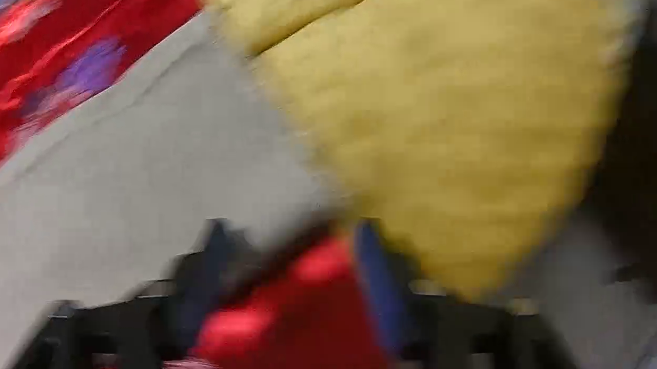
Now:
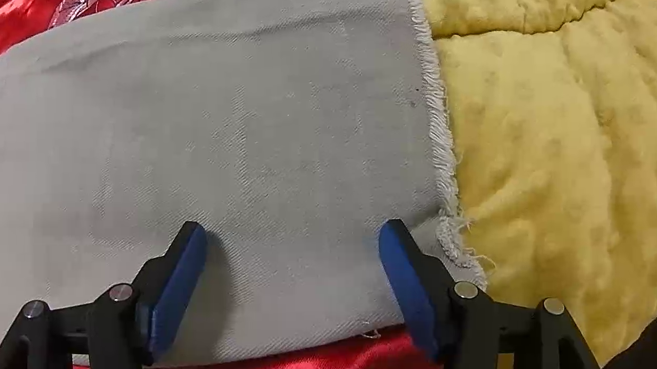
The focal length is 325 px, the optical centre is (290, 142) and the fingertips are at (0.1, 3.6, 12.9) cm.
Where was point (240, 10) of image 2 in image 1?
[133, 90]
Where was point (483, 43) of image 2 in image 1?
[303, 34]
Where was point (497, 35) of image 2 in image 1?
[314, 23]
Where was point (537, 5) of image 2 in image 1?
out of view
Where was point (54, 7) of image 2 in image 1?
[8, 137]
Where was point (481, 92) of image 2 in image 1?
[303, 70]
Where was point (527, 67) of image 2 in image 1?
[337, 36]
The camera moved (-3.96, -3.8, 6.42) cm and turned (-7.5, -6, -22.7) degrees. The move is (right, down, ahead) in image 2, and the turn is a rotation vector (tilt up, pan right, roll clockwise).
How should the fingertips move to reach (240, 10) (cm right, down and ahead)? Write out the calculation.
In image 1: (133, 90)
Lens distortion: too large to triangulate
Estimated depth ~ 14.6 cm
Right of the camera ~ -2.4 cm
Down from the camera ~ -6.4 cm
From the fingertips = (right, down, depth) - fingertips = (-2.4, -6.4, 14.6) - (0.1, 3.6, 12.9) = (-2.5, -10.0, 1.7) cm
Between the fingers? no
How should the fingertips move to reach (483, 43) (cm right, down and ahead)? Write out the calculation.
In image 1: (303, 34)
Lens distortion: too large to triangulate
Estimated depth ~ 14.6 cm
Right of the camera ~ 10.3 cm
Down from the camera ~ -5.3 cm
From the fingertips = (right, down, depth) - fingertips = (10.3, -5.3, 14.6) - (0.1, 3.6, 12.9) = (10.2, -8.9, 1.7) cm
Between the fingers? no
